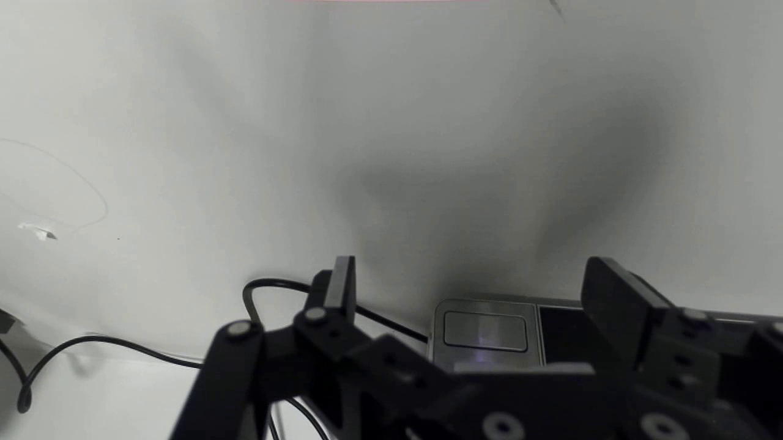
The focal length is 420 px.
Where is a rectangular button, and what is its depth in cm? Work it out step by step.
Pixel: (477, 330)
Edges: (444, 328), (526, 334)
Apparent span = sqrt((526 - 444)^2 + (334 - 328)^2) = 82 px
Actual span: about 6.0 cm
Distance = focal length * actual span / apparent span = 420 * 6.0 / 82 = 30.7 cm
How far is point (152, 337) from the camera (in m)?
0.528
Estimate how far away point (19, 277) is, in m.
0.420
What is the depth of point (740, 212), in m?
0.235
